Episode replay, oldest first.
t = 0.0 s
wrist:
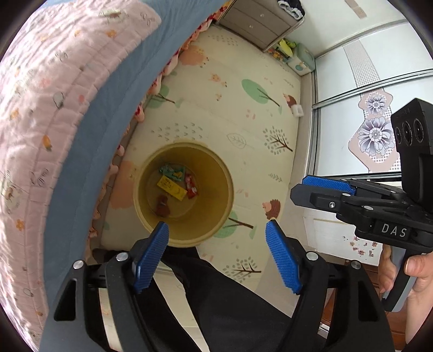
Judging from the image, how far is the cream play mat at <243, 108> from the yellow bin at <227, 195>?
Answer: approximately 561 millimetres
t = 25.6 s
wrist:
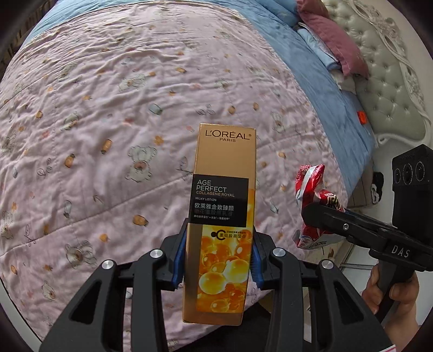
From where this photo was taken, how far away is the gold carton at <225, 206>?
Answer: approximately 88 millimetres
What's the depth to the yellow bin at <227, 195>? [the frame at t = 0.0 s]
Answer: approximately 498 millimetres
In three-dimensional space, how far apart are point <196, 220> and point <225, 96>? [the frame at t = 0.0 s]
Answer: approximately 630 millimetres
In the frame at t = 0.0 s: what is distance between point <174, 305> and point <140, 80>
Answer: approximately 939 millimetres
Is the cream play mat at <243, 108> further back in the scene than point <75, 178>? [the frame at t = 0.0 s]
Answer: yep
